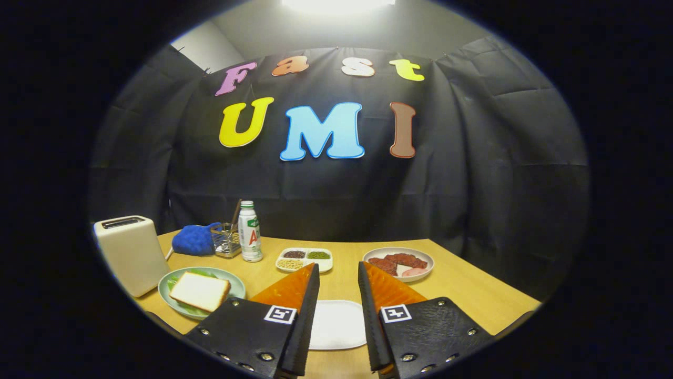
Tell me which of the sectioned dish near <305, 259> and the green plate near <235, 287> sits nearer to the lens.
The green plate.
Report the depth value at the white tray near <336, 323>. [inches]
Roughly 8.3 inches.
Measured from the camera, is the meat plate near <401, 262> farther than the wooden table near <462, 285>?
Yes.
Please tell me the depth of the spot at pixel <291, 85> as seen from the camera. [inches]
Roughly 27.8 inches.
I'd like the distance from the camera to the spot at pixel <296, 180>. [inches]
Roughly 27.7 inches.
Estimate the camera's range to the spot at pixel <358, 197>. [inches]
Roughly 28.2 inches.
